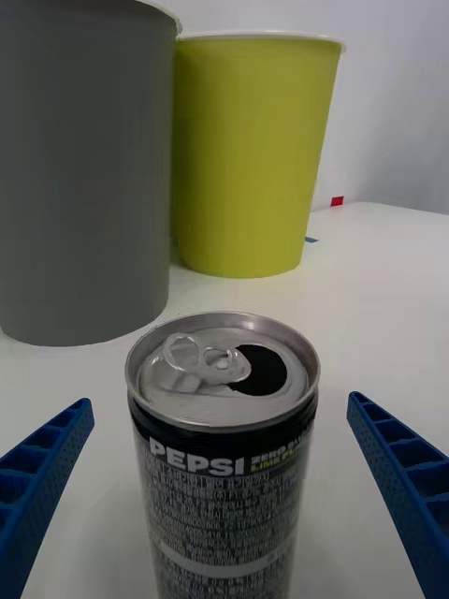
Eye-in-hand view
**At which pixel can you see a can, and how far away, in meters?**
(223, 450), 0.081m

**As seen in the photo, which lies farther from the camera: the spot at pixel (389, 293) or the spot at pixel (376, 100)?**
The spot at pixel (376, 100), I'd say.

